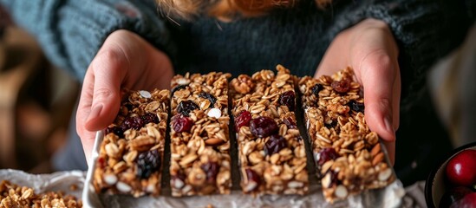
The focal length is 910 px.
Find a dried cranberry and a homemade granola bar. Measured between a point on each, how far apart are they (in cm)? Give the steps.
Dried cranberry: at (263, 126), depth: about 48.7 cm
Homemade granola bar: at (342, 137), depth: about 48.2 cm
Offset across the image: about 4.2 cm
Depth offset = 48.7 - 48.2 = 0.5 cm
Distance = sqrt(offset across the image^2 + depth offset^2) = sqrt(4.2^2 + 0.5^2) = 4.2 cm
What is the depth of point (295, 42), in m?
0.62
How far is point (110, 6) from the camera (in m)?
0.61
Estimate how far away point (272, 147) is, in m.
0.48
